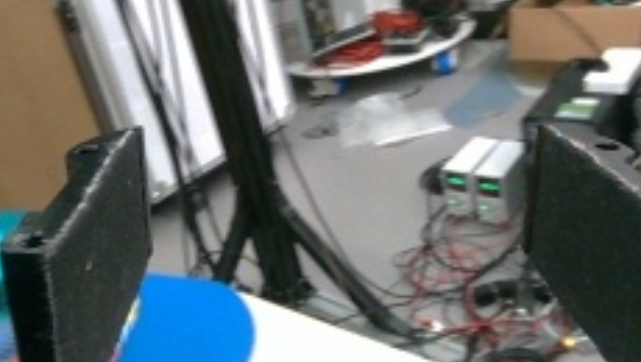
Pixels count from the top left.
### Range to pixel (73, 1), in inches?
About 67.2in.

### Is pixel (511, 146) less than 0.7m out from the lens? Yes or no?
no

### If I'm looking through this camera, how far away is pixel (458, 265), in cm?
Pixel (458, 265) sits about 161.6cm away.

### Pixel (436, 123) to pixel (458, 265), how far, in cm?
My estimate is 90.7cm.

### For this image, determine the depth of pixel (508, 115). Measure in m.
The camera is 2.332m from pixel (508, 115).

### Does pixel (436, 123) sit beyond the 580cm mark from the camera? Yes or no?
no

